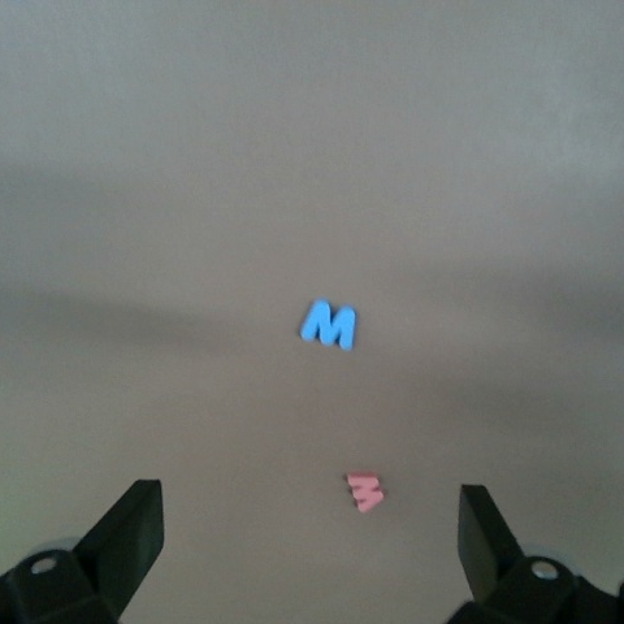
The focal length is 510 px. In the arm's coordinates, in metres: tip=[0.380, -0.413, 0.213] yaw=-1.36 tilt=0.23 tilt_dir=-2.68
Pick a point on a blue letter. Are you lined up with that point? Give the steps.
Blue letter: at (337, 325)
Going straight down, the gripper lands at: (311, 314)
Error right in the image ≈ 0.019 m
Error up in the image ≈ -0.010 m
Image right, in the arm's axes = (cos(yaw), sin(yaw)) = (cos(-1.36), sin(-1.36)) = (0.209, -0.978)
Image up, in the arm's axes = (-sin(yaw), cos(yaw)) = (0.978, 0.209)
Move = error right × image right + error up × image up = 0.019 × (0.209, -0.978) + (-0.010) × (0.978, 0.209) = (-0.006, -0.021) m
Goal = tip + move = (0.380, -0.413) + (-0.006, -0.021) = (0.374, -0.434) m
Distance to move = √((-0.006)² + (-0.021)²) = 0.022 m
Lined up (within 0.02 m)? 0.022 ≥ 0.02, so no
